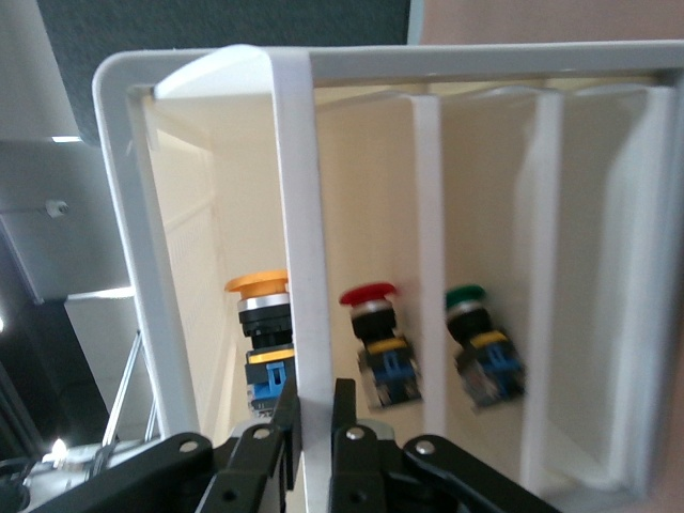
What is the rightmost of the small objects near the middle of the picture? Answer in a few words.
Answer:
a green mushroom-head push button
From the camera's point of view, how much farther is the surface at (386, 351) than the surface at (366, 462) (m)? Roughly is fine.
Answer:
approx. 0.15 metres
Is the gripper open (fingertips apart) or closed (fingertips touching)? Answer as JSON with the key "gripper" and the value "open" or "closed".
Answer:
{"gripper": "open"}
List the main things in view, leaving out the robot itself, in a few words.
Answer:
white divided bin, orange, red and green push buttons
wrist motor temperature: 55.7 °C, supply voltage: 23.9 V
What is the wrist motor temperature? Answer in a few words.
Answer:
55.7 °C
How far does the surface at (264, 139) lie from the point of view of this shot (m)? Roughly is fine.
Answer:
approx. 0.41 metres
Checking: how far is the button @ (262, 331) from my camera right now (m)? Roughly is fine.
Answer:
approx. 0.27 metres
How far does the camera sit from the surface at (374, 284) (m)? Roughly is fine.
Answer:
approx. 0.27 metres
